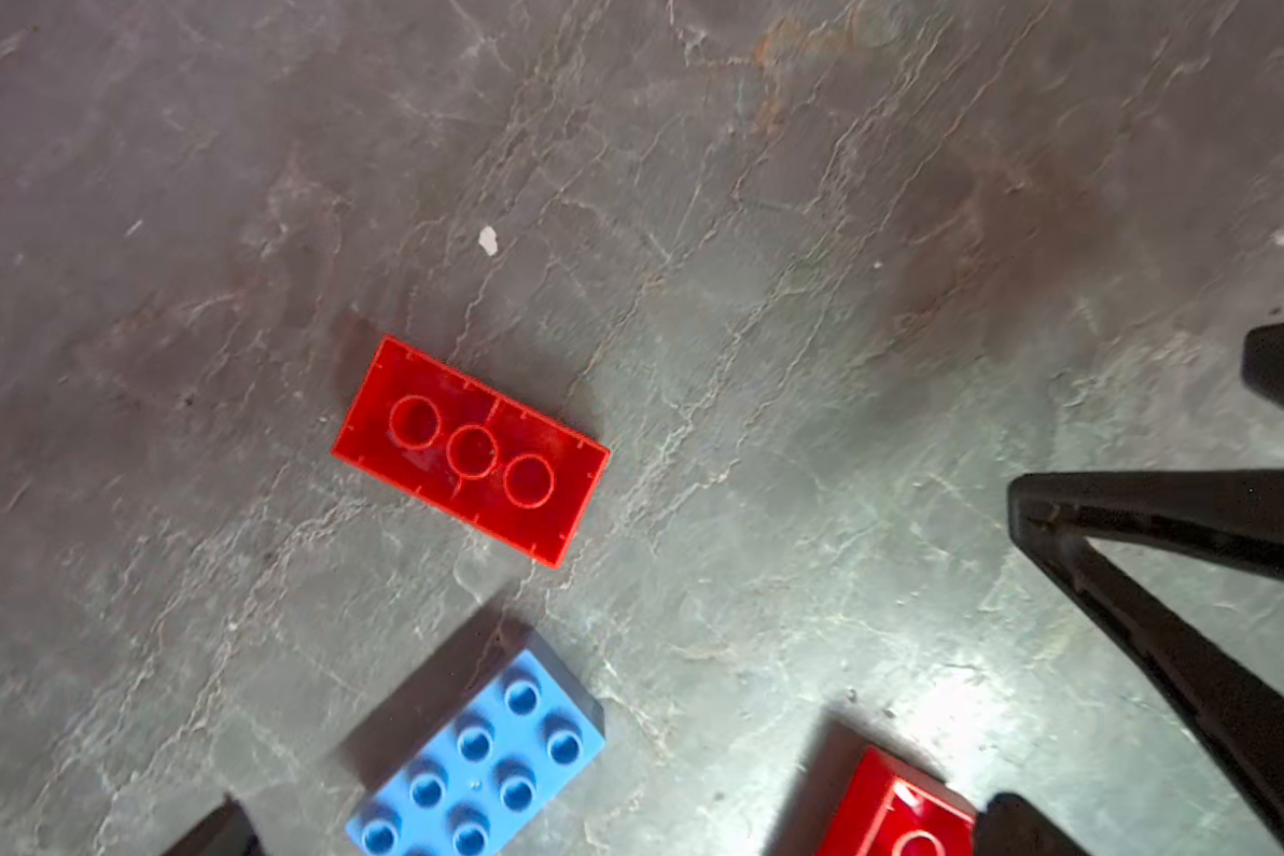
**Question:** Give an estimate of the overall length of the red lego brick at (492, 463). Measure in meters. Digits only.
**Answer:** 0.063

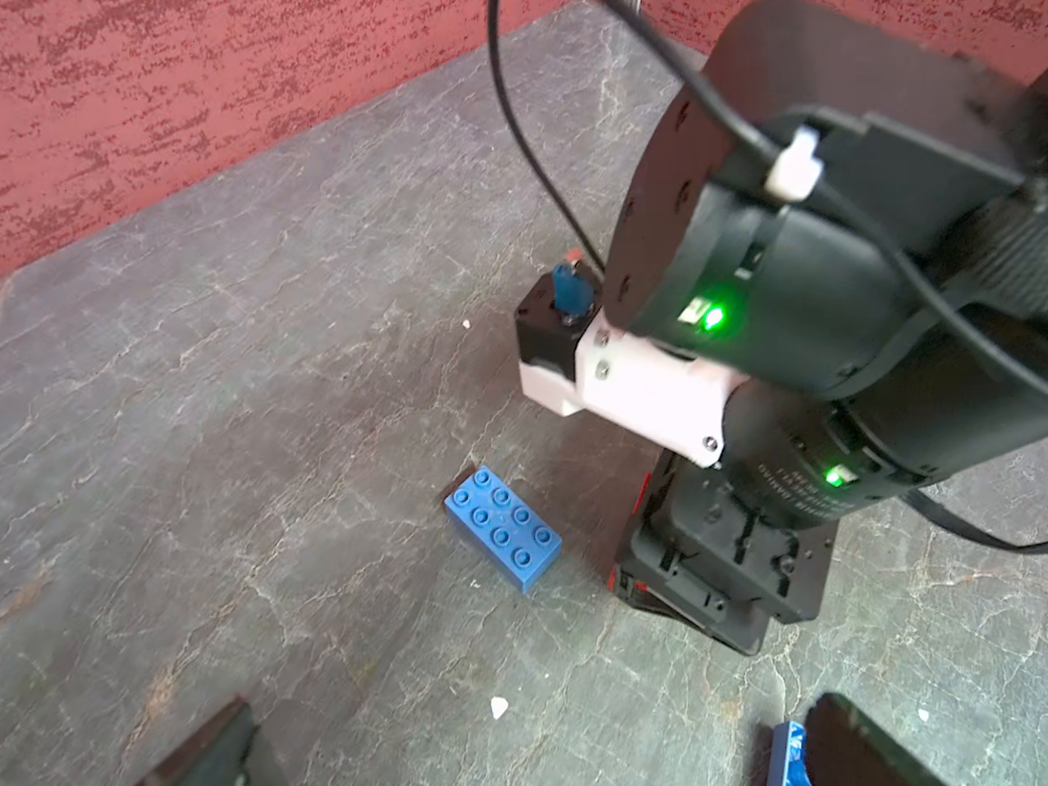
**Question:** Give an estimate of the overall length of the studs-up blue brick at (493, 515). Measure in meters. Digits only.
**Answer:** 0.065

